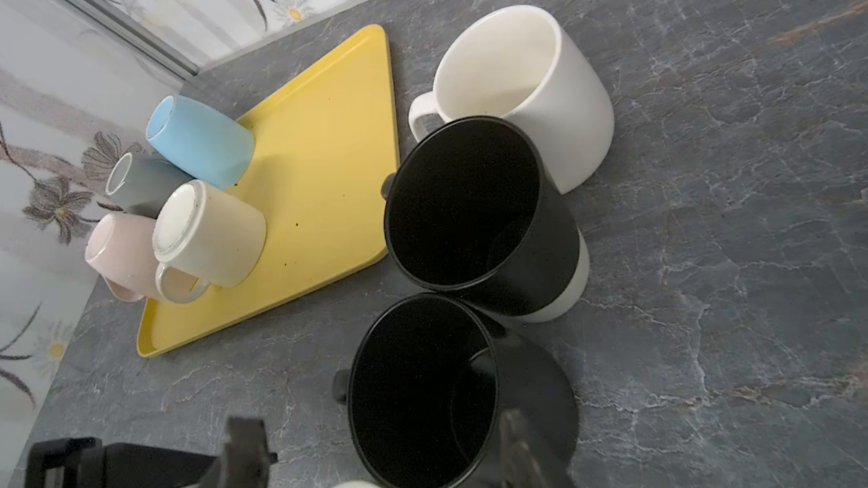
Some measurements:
Counting everything to the gripper's left as seen by the camera, is the white mug seen at 515,73 one of the things counted? no
Which side of the white mug seen at 515,73 is its far side from the gripper, right or left, as the camera sees it? right
